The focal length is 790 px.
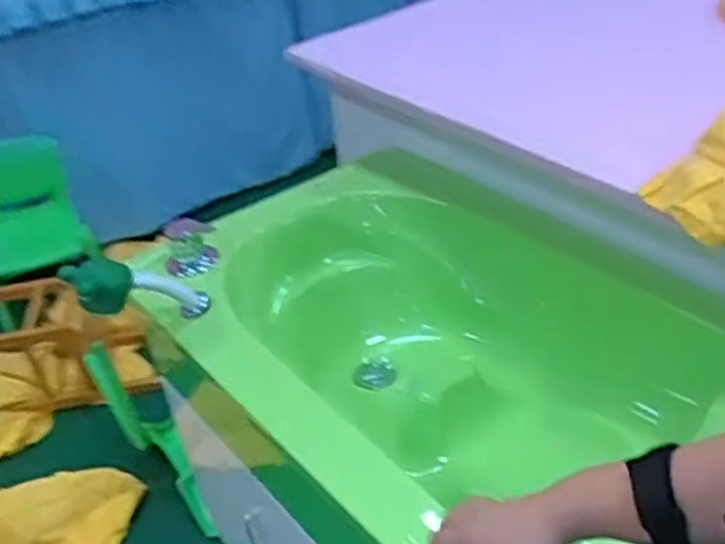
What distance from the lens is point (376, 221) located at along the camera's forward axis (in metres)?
1.318

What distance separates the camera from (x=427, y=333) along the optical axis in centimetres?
134.5

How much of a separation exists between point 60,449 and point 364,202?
132.2 centimetres

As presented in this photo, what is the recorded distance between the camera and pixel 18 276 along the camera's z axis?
91.22 inches

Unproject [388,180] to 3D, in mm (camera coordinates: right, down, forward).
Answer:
(49, -168, 1436)

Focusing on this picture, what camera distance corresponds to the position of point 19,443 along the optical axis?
2.137 meters

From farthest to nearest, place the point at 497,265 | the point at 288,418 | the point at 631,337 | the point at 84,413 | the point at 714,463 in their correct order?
the point at 84,413 → the point at 497,265 → the point at 631,337 → the point at 288,418 → the point at 714,463

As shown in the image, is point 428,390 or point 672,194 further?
point 428,390

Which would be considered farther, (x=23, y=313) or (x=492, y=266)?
(x=23, y=313)

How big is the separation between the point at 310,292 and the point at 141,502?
36.21 inches

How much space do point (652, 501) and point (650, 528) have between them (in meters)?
0.020

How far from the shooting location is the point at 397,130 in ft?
5.052

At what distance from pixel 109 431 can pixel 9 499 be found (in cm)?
27.0

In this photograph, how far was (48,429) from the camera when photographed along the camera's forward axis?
7.249 ft

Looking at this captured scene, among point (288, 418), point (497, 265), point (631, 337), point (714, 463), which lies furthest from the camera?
point (497, 265)

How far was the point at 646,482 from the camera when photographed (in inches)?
20.04

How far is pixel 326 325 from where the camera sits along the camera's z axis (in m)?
1.336

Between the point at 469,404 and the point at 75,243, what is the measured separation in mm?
1618

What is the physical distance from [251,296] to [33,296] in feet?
4.063

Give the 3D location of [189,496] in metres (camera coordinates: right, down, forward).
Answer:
(-0.380, 0.494, 1.748)

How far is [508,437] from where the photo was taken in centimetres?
112.5

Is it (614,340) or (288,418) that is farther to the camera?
(614,340)

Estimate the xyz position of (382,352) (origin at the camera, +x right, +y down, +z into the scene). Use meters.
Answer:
(0.034, 0.138, 1.356)
